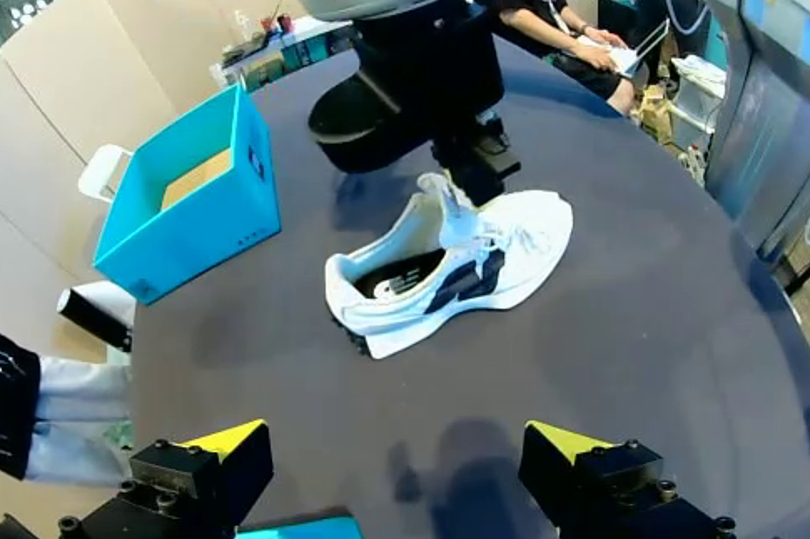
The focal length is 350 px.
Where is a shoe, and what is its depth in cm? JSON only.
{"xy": [453, 259], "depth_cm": 31.0}
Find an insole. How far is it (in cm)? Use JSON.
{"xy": [399, 276], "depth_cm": 37.6}
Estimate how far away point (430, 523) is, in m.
0.286
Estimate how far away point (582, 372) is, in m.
0.324
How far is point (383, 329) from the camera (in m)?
0.354
